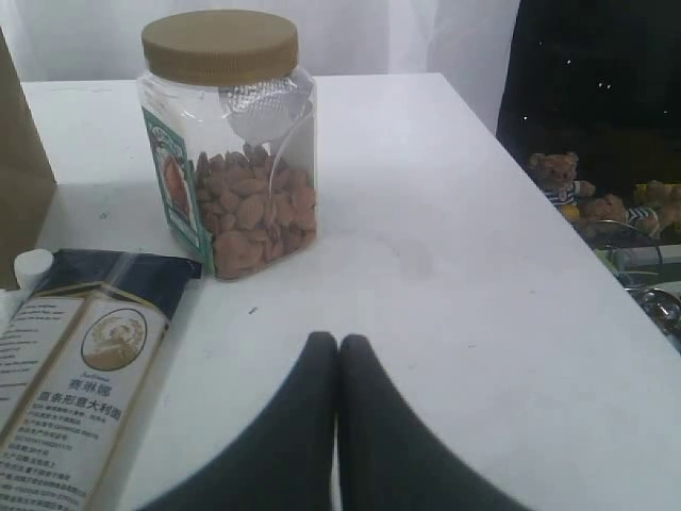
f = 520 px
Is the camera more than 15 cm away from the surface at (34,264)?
yes
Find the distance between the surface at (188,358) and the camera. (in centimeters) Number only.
31.7
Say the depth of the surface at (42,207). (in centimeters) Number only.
43.3
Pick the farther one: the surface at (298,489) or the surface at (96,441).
surface at (96,441)
